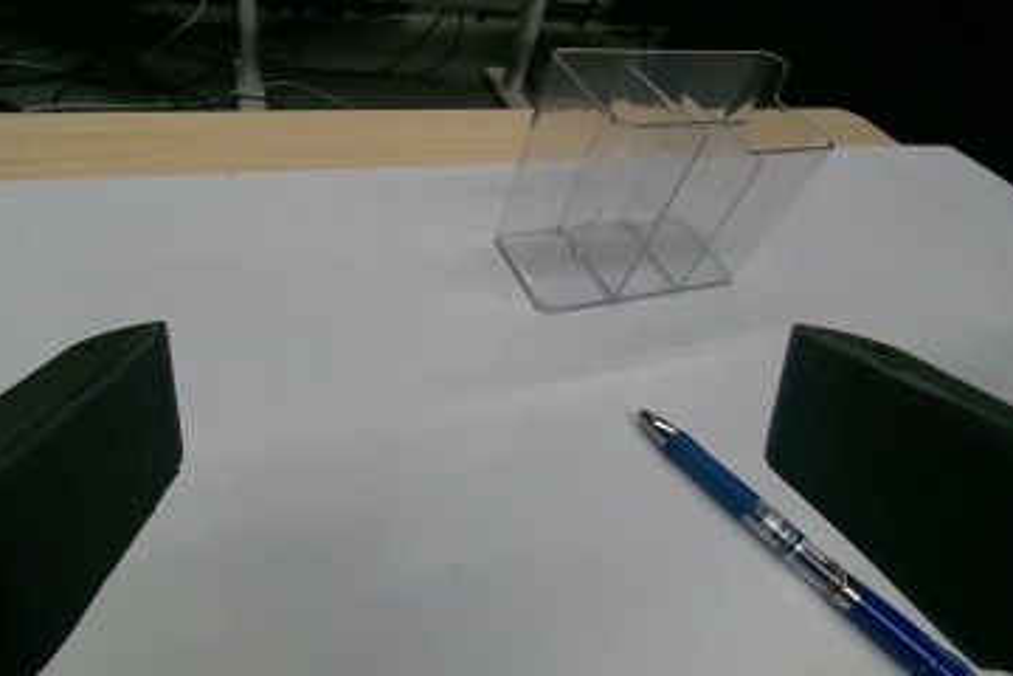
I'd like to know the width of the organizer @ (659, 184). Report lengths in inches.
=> about 5.3 in
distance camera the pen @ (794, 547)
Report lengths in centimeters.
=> about 22.7 cm
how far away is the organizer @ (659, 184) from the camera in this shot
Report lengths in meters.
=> about 0.251 m
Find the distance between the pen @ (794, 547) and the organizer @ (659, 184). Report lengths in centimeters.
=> about 15.0 cm
